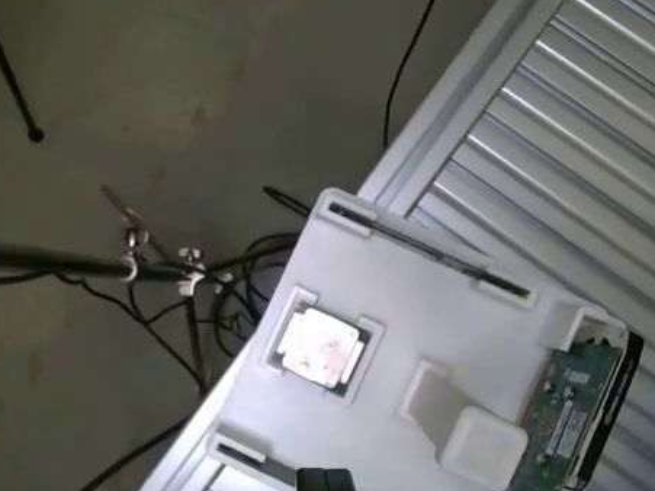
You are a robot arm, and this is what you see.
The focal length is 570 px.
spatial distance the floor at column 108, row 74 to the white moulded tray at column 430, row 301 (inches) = 46.4
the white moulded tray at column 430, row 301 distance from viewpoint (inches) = 15.0
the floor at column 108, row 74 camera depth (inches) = 51.6
